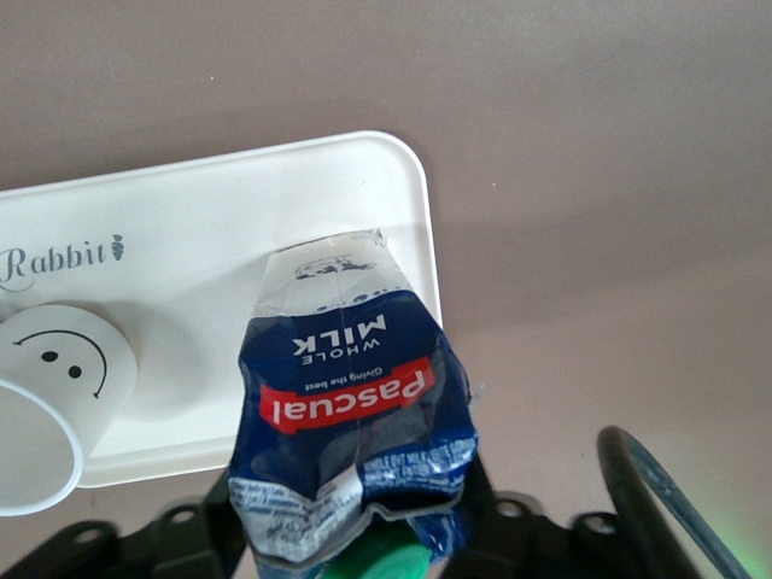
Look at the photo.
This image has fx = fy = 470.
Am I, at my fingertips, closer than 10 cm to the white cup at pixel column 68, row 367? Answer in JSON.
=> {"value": false}
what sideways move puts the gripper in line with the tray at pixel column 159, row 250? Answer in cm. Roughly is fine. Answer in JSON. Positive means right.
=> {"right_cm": -13}
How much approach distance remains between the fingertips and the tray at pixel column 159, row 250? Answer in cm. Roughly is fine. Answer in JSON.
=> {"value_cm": 14}
